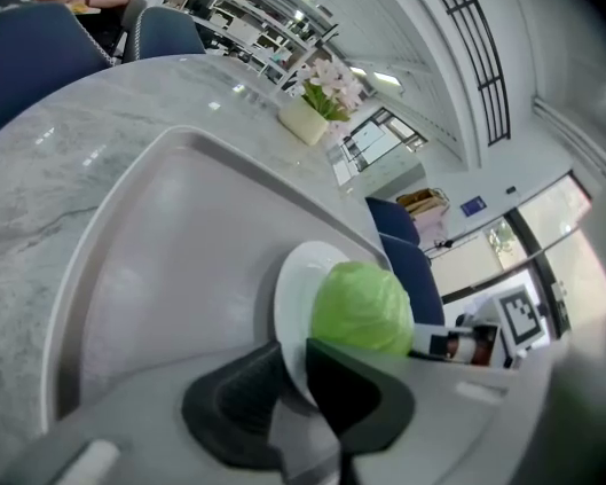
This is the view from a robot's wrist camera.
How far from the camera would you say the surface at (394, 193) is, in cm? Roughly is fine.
377
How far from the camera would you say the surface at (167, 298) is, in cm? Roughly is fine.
7
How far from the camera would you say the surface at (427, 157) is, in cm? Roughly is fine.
342
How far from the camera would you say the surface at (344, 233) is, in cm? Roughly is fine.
26
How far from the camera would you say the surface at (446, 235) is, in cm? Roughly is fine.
273
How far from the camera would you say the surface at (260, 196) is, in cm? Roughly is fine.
17
